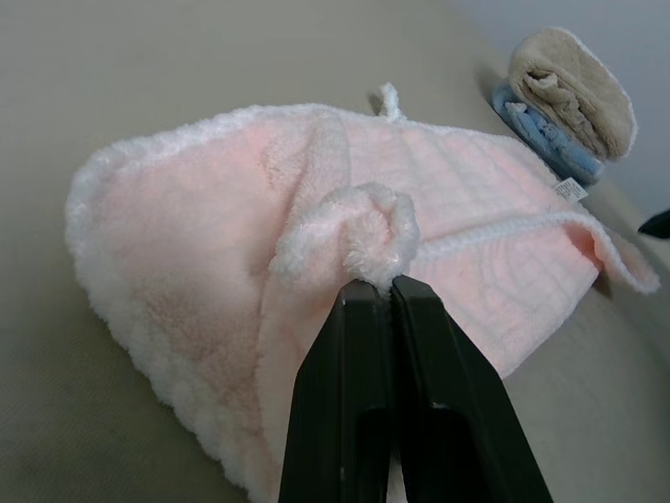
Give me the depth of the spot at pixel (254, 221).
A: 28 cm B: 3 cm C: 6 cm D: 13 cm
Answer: D
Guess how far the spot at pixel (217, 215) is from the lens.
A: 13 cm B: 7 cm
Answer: A
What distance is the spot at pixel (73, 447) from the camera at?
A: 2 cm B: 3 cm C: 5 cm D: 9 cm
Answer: D
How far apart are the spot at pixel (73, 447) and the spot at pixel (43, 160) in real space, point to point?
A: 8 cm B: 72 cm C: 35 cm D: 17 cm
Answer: A
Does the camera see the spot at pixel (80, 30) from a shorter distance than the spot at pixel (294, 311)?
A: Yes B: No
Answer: B
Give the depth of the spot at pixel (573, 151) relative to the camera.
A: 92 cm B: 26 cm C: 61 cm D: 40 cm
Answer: D
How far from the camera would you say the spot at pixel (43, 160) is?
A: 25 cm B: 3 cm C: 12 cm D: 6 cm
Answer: C
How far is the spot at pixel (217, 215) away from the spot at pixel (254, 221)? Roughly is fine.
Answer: 1 cm
